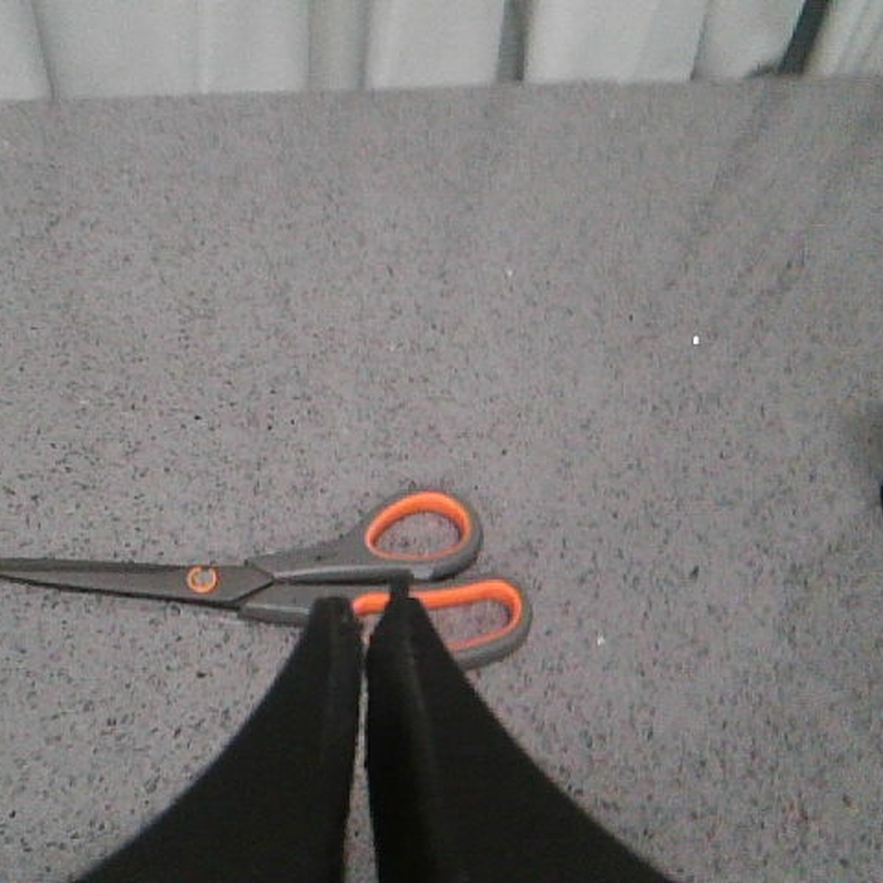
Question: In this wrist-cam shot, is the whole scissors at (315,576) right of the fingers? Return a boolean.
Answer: False

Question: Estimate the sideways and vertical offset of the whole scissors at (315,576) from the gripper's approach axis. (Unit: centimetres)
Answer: 1.7 centimetres left; 10.3 centimetres down.

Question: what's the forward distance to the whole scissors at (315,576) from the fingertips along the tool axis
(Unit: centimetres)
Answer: 19.2 centimetres.

